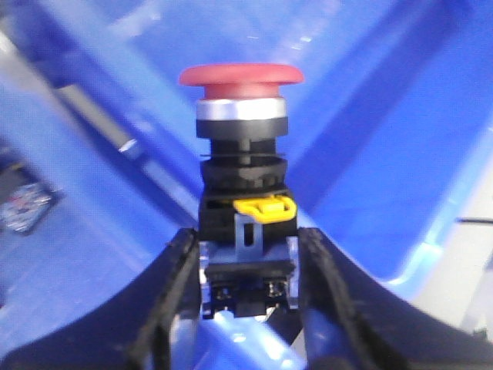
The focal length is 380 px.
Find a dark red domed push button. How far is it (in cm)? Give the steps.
Position in the image: (242, 80)
Endpoints: (179, 81), (302, 81)
Apparent size = 302 − 179 = 123 px
True size ≈ 3.7 cm
Distance from the camera = focal length × true size ÷ apparent size = 380 × 3.7 ÷ 123 = 11.4 cm
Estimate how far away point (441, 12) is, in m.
0.45
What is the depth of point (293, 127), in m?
0.36
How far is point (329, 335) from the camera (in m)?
0.09
